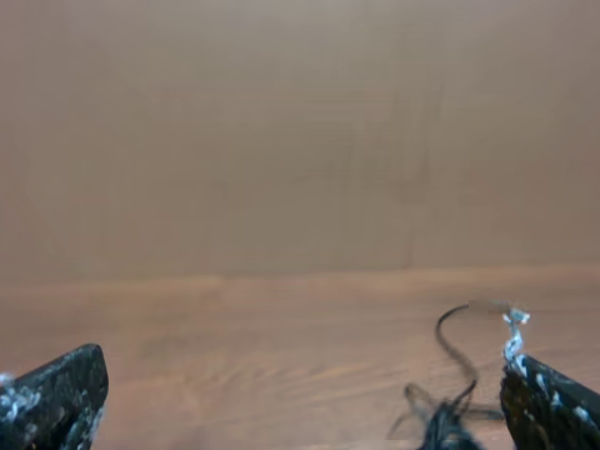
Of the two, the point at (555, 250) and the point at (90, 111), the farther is the point at (555, 250).
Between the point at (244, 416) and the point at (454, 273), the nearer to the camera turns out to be the point at (244, 416).
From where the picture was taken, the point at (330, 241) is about 74cm away.
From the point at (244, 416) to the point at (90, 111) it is 49cm.
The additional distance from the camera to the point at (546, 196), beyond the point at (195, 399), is 26cm.
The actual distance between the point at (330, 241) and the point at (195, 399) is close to 36cm.
